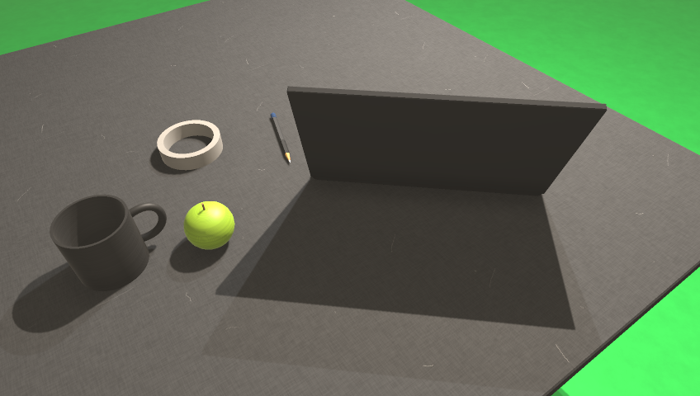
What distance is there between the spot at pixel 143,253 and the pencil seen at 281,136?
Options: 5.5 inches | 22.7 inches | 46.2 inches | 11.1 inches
11.1 inches
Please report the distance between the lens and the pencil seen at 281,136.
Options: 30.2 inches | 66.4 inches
30.2 inches
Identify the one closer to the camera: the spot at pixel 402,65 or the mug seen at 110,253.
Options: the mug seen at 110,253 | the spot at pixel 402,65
the mug seen at 110,253
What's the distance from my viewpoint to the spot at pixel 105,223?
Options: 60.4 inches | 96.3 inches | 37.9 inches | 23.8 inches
23.8 inches
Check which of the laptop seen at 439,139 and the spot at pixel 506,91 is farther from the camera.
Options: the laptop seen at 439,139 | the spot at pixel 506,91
the spot at pixel 506,91
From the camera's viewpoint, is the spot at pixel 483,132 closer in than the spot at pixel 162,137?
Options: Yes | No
Yes
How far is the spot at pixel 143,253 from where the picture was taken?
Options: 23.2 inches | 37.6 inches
23.2 inches
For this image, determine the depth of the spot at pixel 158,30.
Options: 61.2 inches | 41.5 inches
41.5 inches
